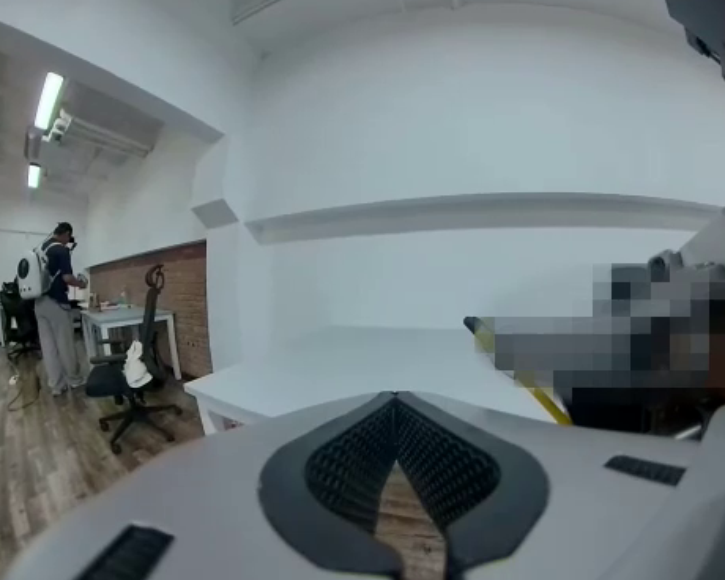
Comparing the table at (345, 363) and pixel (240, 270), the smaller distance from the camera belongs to the table at (345, 363).
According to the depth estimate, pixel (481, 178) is 101.3 centimetres from the camera.
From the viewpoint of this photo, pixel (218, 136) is 142.3 centimetres away.
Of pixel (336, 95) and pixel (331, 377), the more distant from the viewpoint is pixel (336, 95).
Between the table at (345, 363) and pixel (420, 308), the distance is 63.6 centimetres.
